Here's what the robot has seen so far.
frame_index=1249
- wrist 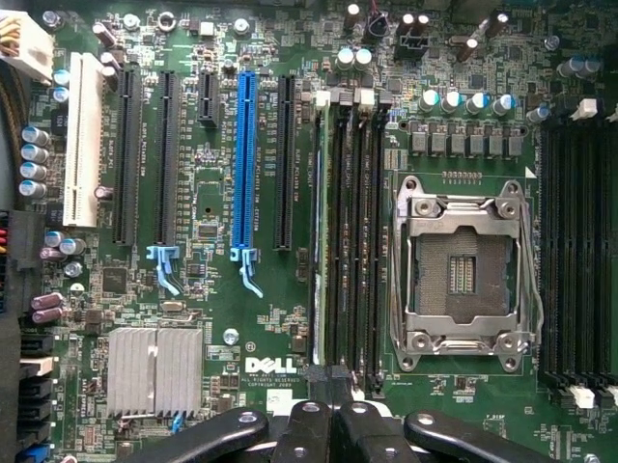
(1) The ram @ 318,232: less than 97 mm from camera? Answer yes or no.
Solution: no
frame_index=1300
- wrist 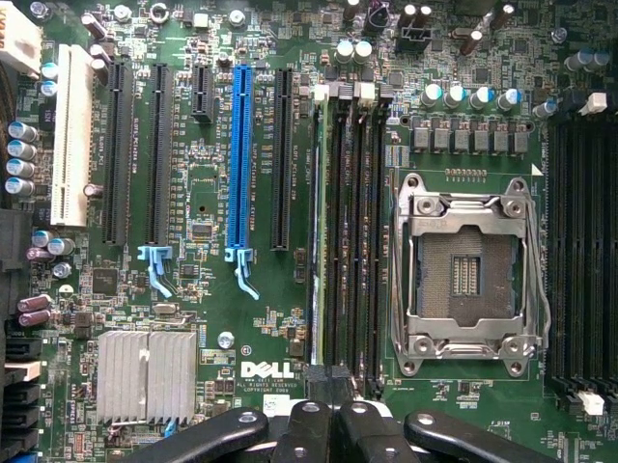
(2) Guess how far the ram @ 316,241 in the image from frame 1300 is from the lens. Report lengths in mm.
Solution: about 189 mm
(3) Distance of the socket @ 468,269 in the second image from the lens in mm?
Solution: about 194 mm
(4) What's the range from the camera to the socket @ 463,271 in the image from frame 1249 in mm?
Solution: about 201 mm
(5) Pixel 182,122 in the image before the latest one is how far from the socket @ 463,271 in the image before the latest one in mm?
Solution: about 169 mm
